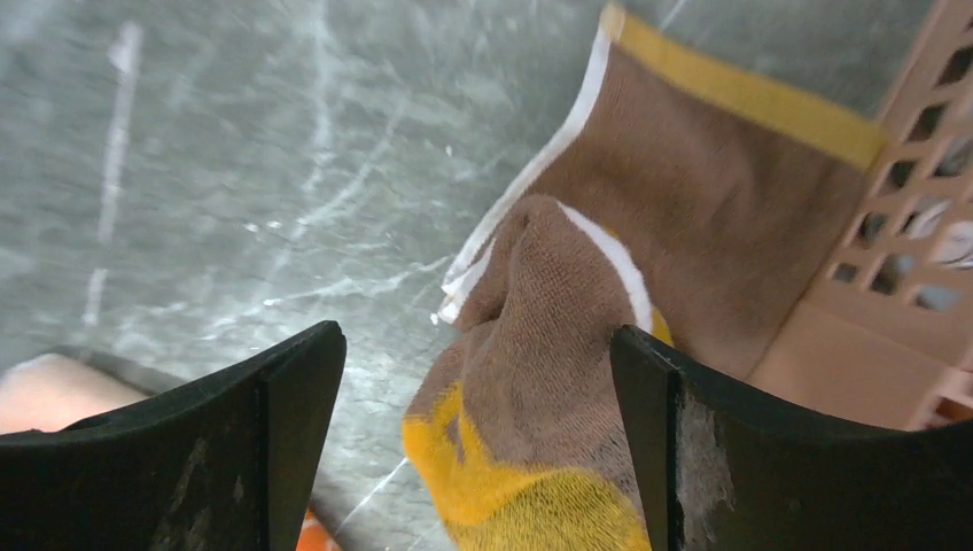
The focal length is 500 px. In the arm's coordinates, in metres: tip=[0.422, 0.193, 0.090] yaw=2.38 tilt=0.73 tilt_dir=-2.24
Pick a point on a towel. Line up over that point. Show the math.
Towel: at (663, 226)
Going straight down, the gripper lands at: (490, 305)
Offset right in the image ≈ 0.071 m
Offset up in the image ≈ 0.030 m
Image right, in the arm's axes = (cos(yaw), sin(yaw)) = (cos(2.38), sin(2.38)) = (-0.724, 0.690)
Image up, in the arm's axes = (-sin(yaw), cos(yaw)) = (-0.690, -0.724)
Move = offset right × image right + offset up × image up = 0.071 × (-0.724, 0.690) + 0.030 × (-0.690, -0.724) = (-0.072, 0.027) m
New position = tip + move = (0.422, 0.193) + (-0.072, 0.027) = (0.350, 0.220) m
Distance to move = √((-0.072)² + 0.027²) = 0.077 m
Lined up before moving (within 0.02 m)? 0.077 ≥ 0.02, so no
